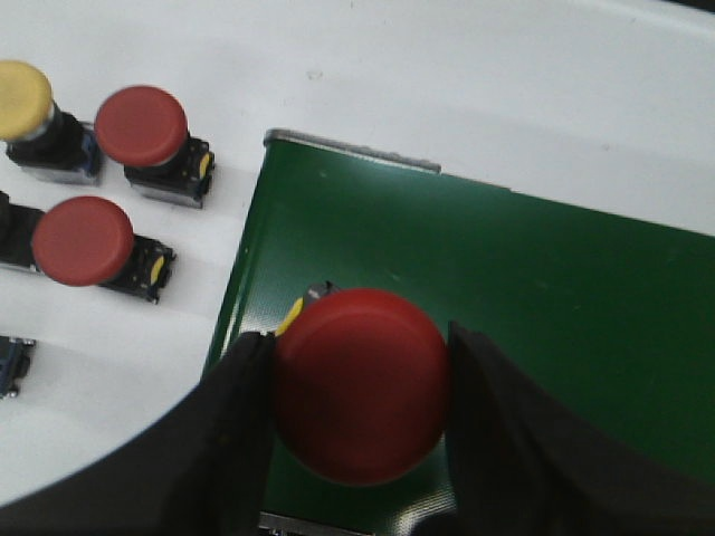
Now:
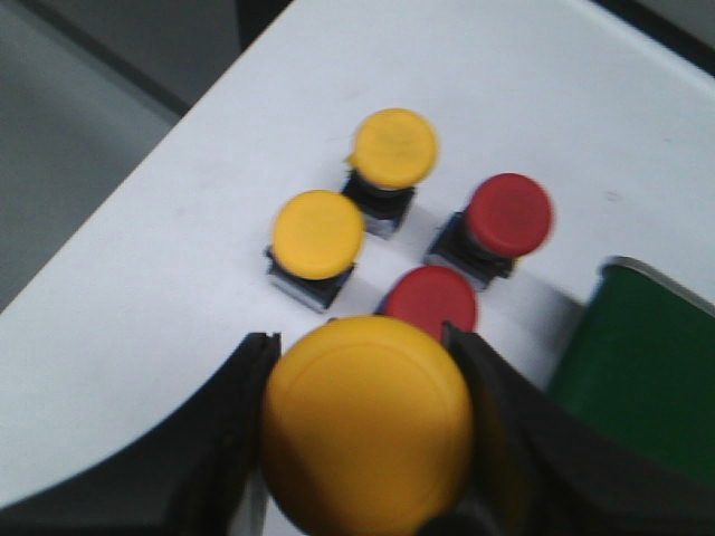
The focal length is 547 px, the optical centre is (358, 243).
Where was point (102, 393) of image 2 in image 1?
out of view
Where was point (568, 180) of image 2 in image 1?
[266, 72]
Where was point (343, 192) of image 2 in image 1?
[11, 157]
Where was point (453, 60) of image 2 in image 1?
out of view
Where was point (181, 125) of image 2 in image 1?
out of view
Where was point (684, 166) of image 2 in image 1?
[376, 23]
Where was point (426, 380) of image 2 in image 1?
moved
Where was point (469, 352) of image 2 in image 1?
on the gripper
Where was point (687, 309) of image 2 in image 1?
[327, 159]
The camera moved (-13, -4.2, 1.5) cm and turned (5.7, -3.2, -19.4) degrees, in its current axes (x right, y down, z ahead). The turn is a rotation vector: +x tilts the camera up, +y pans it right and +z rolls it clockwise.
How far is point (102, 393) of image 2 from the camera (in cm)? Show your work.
Match in image 1: out of view, so can't triangulate
Depth ≈ 26.6 cm
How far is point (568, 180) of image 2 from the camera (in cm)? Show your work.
Match in image 1: (266, 72)
Lens distortion: small
Without the rotation = (266, 72) rotated by (-5.7, 3.2, 19.4) degrees = (350, 115)
Parallax in x = 350 - 568 = -218 px
Pixels from centre = 350 - 358 = -8 px
Depth = (focal length · move right - pixels from centre · move ahead) / parallax = (547 · (-13) - (-8) · 1.5) / (-218) = (-7111 - (-12)) / (-218) = -7099 / (-218) = 32.6 cm
